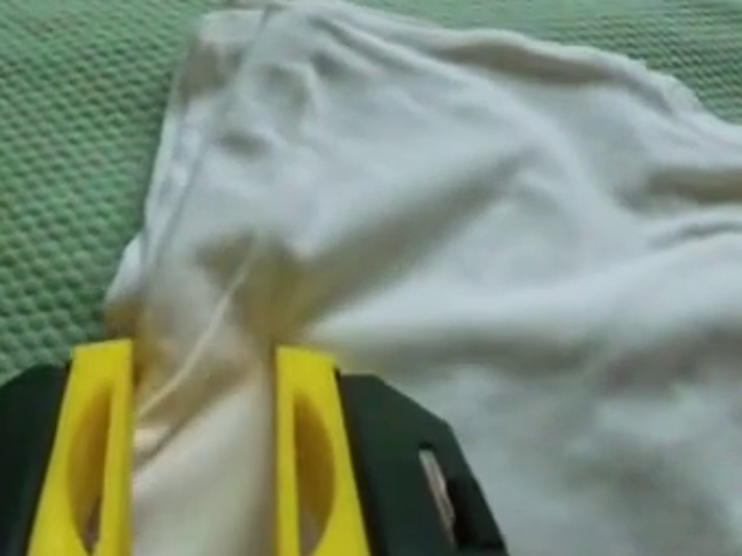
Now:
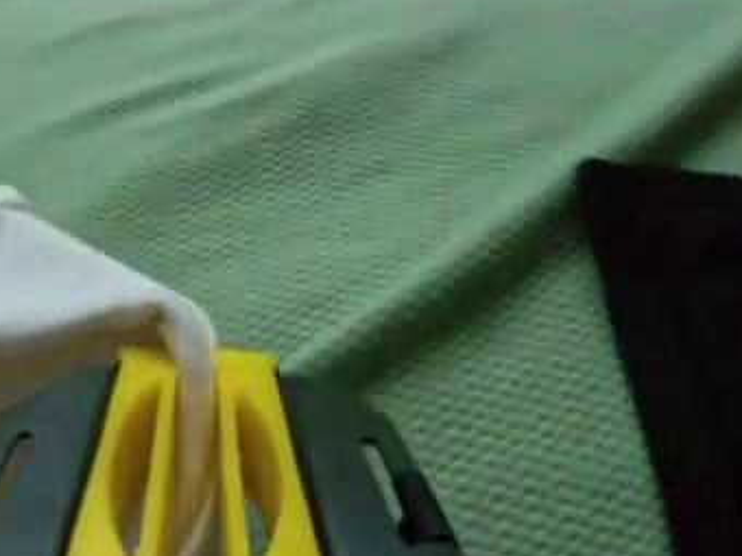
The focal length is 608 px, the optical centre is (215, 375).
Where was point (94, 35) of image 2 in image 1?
out of view
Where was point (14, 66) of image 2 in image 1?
out of view
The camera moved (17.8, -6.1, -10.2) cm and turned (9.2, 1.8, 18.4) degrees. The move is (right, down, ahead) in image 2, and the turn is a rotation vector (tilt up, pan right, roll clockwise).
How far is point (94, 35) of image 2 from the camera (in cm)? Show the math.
Same point in image 1: out of view, so can't triangulate
Depth by eye ≈ 48.3 cm
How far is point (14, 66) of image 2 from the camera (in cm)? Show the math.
Same point in image 1: out of view, so can't triangulate
Depth by eye ≈ 48.9 cm
